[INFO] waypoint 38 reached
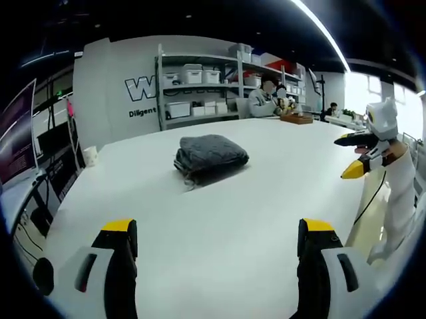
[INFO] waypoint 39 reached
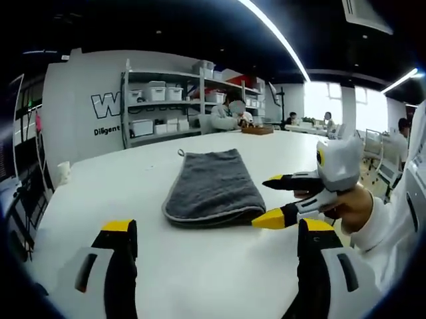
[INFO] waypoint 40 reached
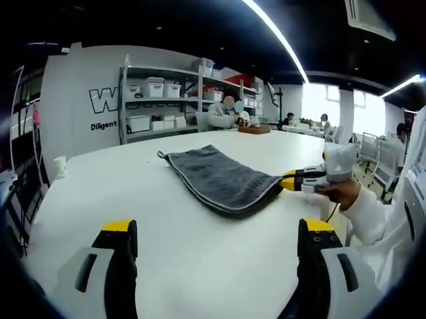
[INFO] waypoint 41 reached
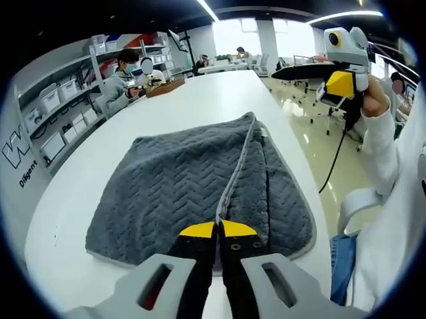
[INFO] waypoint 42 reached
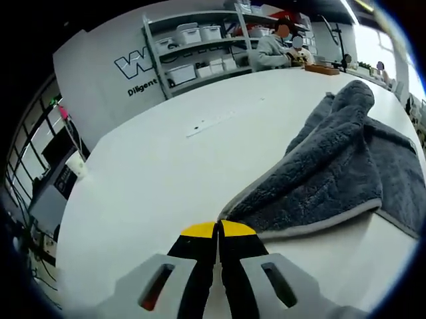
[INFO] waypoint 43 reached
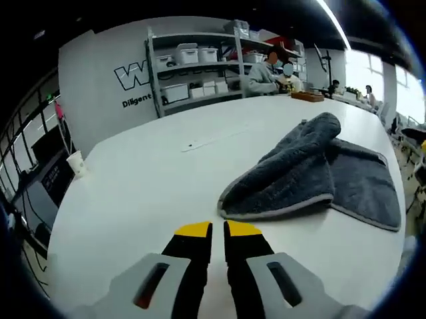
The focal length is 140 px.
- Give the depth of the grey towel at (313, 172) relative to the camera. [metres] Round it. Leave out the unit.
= 0.2
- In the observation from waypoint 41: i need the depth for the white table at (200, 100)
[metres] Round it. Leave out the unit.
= 0.6
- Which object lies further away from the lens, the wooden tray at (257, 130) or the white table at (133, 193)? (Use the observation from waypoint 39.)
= wooden tray
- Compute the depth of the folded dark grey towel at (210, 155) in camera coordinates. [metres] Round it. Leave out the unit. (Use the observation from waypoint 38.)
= 0.3
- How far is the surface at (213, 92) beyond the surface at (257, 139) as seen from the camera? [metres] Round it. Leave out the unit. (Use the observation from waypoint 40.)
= 1.9
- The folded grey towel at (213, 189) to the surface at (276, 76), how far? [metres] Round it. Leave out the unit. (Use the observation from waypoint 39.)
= 6.4
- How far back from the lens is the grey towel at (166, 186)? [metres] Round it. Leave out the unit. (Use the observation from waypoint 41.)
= 0.2
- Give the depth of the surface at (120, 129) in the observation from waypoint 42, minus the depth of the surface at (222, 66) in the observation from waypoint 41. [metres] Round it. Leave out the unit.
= -1.9
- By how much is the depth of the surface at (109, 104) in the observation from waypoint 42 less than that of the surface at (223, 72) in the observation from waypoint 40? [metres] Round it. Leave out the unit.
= 2.2
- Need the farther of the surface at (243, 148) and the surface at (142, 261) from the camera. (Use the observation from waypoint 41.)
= surface at (243, 148)
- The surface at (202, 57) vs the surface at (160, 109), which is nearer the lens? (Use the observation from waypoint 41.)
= surface at (160, 109)
